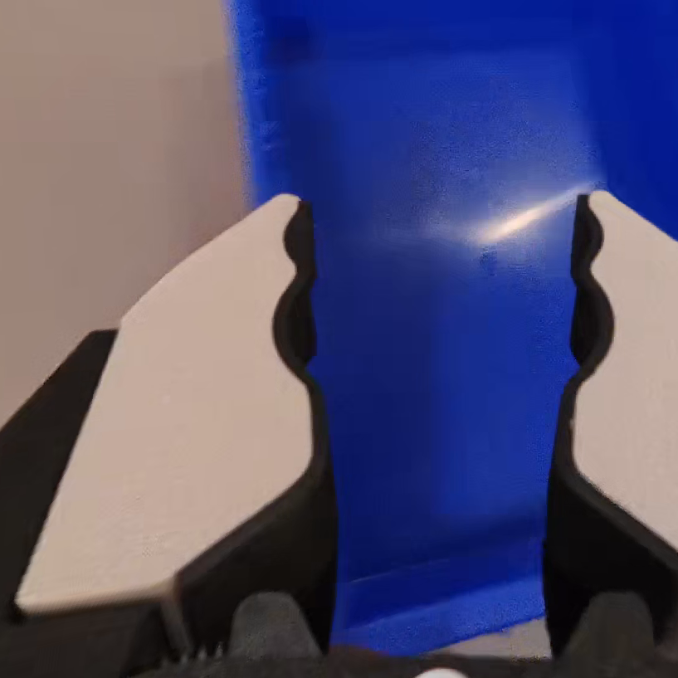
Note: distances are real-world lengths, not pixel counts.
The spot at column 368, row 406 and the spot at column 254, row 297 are 8.7 inches apart.
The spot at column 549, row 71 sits 13.2 inches from the camera.
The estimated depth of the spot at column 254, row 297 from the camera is 4.0 inches.
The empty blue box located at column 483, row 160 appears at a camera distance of 13.0 inches.
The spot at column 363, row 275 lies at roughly 12.7 inches from the camera.
